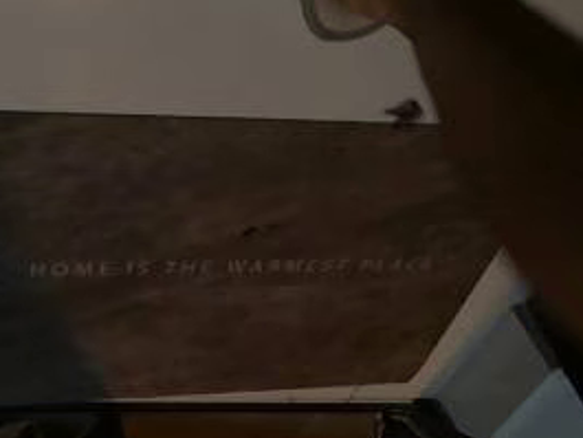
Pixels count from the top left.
Quick one: depth of the brown mat at 205,252 (metres)? Roughly is fine. -> 0.80 m.
Is the distance from the camera to the spot at pixel 113,232 smaller than the distance from the camera to the spot at pixel 302,417? Write 1 for yes and 0 for no. -> 1
Would you say the spot at pixel 359,256 sits under 1.4 m away from the camera? Write 1 for yes and 0 for no. -> 1
Camera distance of the spot at pixel 36,353 (metres)? Roughly is fine. -> 0.83 m.
Give me the direct distance from the spot at pixel 166,25 to the brown mat at 205,252. [metres] Roughly is fine. -> 0.24 m.
Give the depth of the spot at pixel 58,269 relative to the camera. [metres] Roughly is fine. -> 0.77 m.
Report the depth value at the spot at pixel 163,31. [metres] Roughly is fine. -> 0.63 m.
